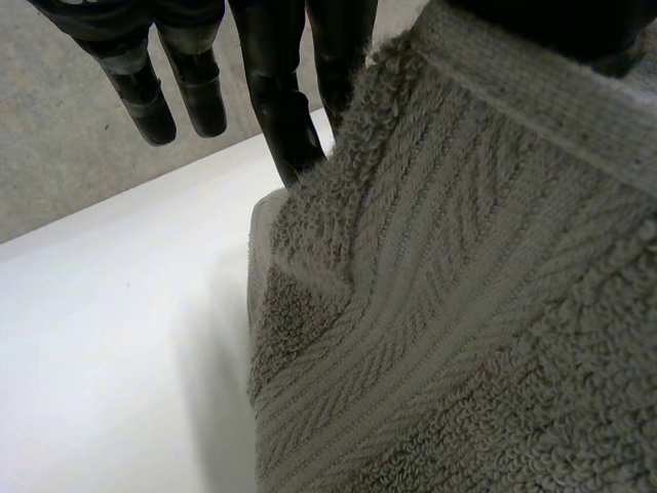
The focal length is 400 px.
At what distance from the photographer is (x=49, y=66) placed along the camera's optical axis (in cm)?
56.7

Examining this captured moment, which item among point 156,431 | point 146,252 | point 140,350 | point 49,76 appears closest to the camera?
point 156,431

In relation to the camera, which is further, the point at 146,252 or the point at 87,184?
the point at 87,184

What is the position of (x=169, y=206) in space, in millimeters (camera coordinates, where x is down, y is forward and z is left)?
(-56, 525, 208)

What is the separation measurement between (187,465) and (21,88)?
1.999 feet

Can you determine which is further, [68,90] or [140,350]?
[68,90]

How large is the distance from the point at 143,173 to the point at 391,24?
541 millimetres

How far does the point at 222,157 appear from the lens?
663 millimetres

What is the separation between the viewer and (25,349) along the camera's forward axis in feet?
1.063

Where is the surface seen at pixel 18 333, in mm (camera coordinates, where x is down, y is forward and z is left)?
(73, 350, 272)

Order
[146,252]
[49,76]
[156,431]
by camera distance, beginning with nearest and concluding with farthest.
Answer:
[156,431] < [146,252] < [49,76]

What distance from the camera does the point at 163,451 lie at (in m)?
0.216

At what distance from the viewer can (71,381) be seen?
0.275 m

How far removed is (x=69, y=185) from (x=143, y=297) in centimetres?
40.5

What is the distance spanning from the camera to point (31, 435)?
0.242 metres

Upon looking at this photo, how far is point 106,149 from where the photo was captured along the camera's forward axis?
635mm

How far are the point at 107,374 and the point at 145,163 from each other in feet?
1.577

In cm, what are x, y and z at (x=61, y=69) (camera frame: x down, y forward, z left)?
(-26.0, 57.5, 38.6)

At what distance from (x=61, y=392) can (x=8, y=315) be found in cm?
17.7

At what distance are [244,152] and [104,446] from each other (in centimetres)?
50.6

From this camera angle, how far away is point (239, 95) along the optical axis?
0.698 meters

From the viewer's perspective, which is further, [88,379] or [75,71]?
[75,71]

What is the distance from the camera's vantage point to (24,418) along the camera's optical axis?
0.840ft
